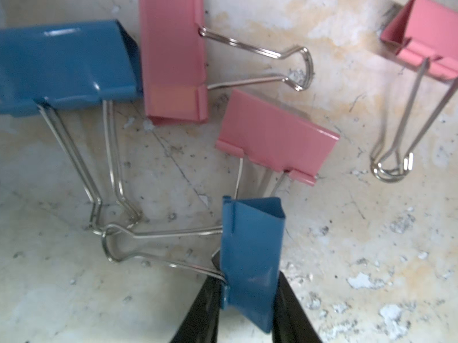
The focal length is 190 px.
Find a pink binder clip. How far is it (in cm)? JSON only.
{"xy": [174, 30], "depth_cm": 7.8}
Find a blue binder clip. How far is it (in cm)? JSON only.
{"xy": [51, 68], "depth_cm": 7.2}
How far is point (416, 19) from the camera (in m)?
0.089
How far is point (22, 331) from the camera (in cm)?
8.9
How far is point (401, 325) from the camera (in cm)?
11.6
